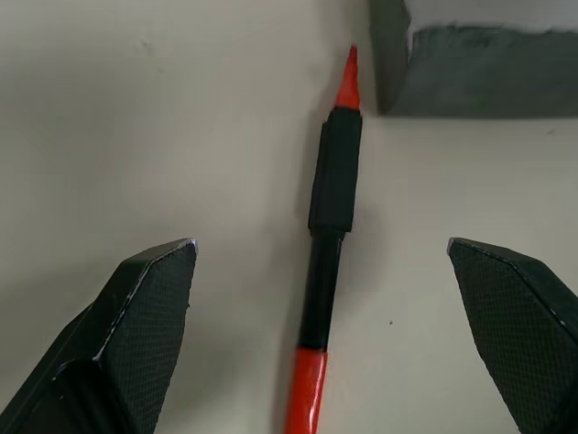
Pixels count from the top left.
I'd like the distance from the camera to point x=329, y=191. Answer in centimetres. 11.8 centimetres
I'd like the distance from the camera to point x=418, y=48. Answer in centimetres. 11.5 centimetres
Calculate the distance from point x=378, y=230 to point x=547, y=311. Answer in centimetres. 6.3 centimetres
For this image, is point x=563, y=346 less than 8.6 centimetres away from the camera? yes
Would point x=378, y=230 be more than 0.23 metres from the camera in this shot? no
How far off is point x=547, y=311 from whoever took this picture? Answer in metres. 0.063 metres
